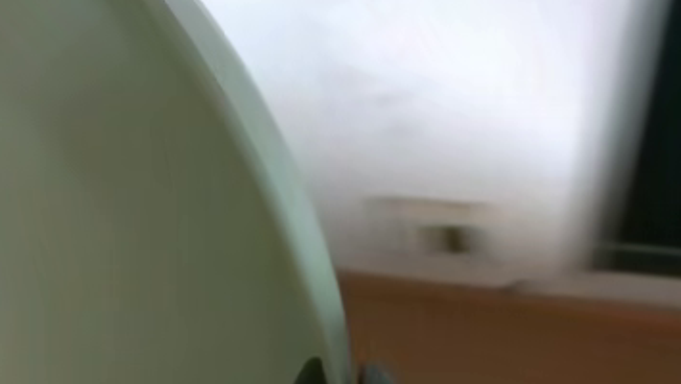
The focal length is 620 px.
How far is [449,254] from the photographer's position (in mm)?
851

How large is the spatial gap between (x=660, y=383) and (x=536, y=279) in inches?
7.71

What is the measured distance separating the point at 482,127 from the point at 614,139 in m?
0.121

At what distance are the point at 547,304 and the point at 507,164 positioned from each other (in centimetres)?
32.9

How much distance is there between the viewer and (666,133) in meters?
0.549

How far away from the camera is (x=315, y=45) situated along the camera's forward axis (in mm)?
549

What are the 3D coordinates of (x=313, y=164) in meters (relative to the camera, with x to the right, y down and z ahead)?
(-0.031, -0.033, 0.722)

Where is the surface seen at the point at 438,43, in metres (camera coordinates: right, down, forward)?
(0.082, -0.125, 0.516)

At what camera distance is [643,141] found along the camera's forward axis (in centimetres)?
56.6

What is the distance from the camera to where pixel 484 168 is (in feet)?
2.157

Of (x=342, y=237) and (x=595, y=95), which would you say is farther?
(x=342, y=237)

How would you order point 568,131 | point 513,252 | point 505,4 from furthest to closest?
point 513,252
point 568,131
point 505,4

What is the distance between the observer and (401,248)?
0.866m

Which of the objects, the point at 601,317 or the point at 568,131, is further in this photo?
the point at 601,317

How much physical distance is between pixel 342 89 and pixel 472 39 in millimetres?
142

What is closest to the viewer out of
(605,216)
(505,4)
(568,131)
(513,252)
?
(505,4)

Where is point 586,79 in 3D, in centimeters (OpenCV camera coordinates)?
(20.6, -9.4, 51.6)

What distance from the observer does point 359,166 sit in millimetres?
706

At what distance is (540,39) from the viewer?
1.605 ft

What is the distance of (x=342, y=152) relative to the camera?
689mm

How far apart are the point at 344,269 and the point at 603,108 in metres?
0.520

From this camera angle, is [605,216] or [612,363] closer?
[605,216]

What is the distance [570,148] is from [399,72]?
186 mm
